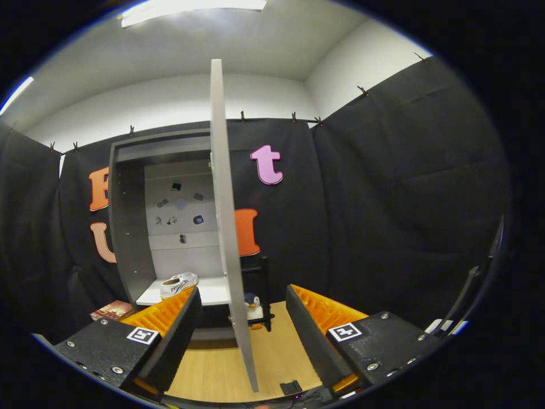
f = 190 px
- 50cm — is the spot at (340, 254) closer than that to the camera?
- No.
- Locate a reddish box and estimate the distance from the camera (cm).
- (113, 310), 53.5cm
